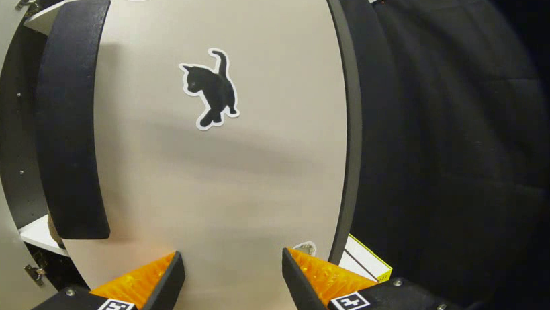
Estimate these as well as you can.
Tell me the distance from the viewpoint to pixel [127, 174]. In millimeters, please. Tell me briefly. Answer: I'd estimate 109 millimetres.
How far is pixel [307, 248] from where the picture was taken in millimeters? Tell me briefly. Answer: 177 millimetres from the camera.
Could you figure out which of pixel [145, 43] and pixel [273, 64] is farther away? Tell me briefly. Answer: Pixel [273, 64] is more distant.
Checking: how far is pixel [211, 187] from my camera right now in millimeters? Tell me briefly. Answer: Pixel [211, 187] sits about 133 millimetres away.
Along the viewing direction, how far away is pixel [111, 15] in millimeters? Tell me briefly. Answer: About 87 millimetres.
